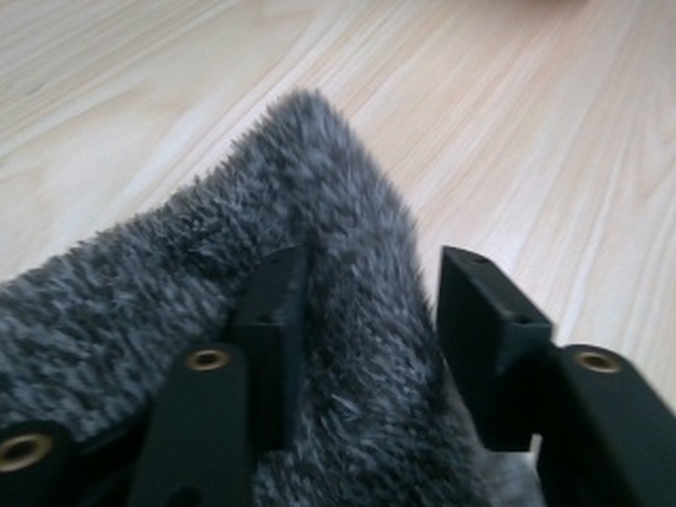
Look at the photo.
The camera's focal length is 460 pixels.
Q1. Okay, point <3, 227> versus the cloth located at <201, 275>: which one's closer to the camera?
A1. cloth located at <201, 275>

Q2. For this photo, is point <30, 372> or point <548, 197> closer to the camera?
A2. point <30, 372>

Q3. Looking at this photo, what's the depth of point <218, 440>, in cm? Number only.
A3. 5.1

